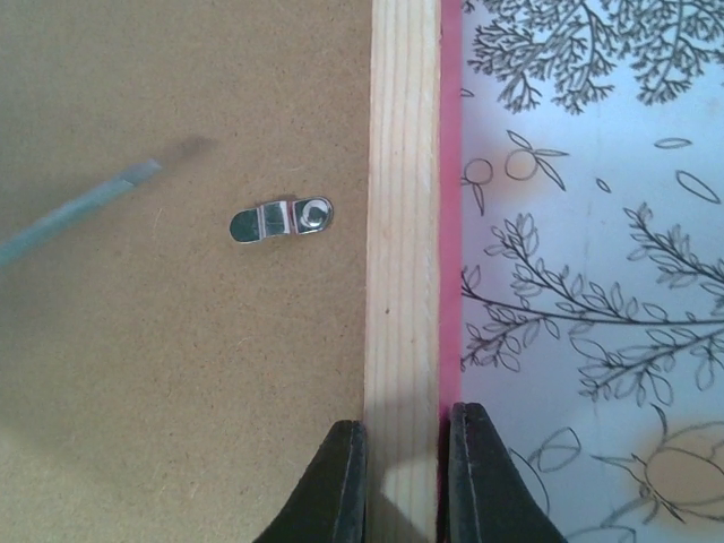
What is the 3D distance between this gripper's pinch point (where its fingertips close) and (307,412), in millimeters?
20

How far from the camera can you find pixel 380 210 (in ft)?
0.301

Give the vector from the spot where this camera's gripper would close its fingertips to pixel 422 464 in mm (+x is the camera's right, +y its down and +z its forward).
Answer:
(6, -1, -11)

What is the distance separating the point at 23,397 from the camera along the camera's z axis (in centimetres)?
13.6

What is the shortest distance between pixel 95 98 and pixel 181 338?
76mm

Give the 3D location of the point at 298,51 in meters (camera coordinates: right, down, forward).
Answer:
(-0.015, -0.052, 0.116)

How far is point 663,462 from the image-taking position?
8.7 centimetres

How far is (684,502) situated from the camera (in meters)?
0.085

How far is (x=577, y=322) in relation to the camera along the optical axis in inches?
3.74

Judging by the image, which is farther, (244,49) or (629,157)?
(244,49)

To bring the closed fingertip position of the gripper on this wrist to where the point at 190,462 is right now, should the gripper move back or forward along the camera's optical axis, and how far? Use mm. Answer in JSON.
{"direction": "forward", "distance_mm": 21}

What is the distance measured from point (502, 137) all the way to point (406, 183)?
2.9 centimetres

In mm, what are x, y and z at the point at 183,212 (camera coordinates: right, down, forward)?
(-45, -15, 123)

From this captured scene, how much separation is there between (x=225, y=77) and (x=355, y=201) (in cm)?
5.0

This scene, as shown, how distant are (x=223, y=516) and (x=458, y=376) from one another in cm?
6.4

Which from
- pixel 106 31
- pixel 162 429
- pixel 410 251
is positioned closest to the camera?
pixel 410 251

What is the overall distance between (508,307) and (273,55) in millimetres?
81

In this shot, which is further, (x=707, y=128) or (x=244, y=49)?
(x=244, y=49)

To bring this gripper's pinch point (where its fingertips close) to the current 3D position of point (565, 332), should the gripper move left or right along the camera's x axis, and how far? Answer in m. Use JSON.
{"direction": "right", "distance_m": 0.036}

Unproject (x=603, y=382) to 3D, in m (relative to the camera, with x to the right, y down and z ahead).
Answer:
(0.047, 0.022, 0.092)

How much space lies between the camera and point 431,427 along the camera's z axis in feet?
0.276

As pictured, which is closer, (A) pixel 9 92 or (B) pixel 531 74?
(B) pixel 531 74

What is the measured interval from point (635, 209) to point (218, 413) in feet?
0.329

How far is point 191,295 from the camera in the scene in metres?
0.119

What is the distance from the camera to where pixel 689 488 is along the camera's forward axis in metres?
0.085

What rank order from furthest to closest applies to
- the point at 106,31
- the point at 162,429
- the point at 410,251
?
the point at 106,31
the point at 162,429
the point at 410,251

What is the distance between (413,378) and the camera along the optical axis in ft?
0.282
